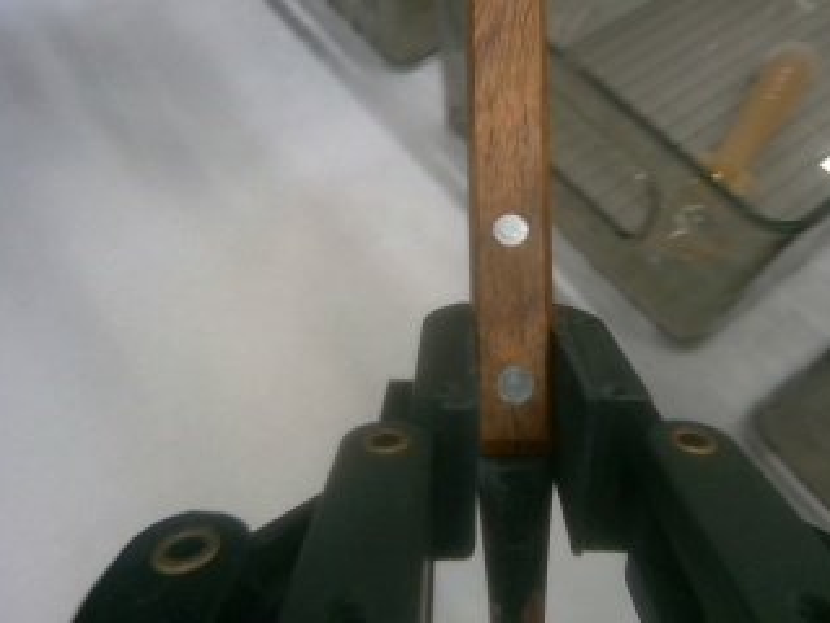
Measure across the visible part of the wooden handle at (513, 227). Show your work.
Actual size ≈ 1.3 cm
Edges: (470, 228), (548, 227)
Apparent size = sqrt((548 - 470)^2 + (228 - 227)^2) = 78 px
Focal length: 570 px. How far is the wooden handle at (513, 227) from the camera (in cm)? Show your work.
Depth = focal length * actual size / apparent size = 570 * 1.3 / 78 = 9.5 cm
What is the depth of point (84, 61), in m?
0.286
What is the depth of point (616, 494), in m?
0.075
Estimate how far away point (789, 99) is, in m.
0.235
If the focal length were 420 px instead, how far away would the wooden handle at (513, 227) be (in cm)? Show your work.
Depth = focal length * actual size / apparent size = 420 * 1.3 / 78 = 7.0 cm
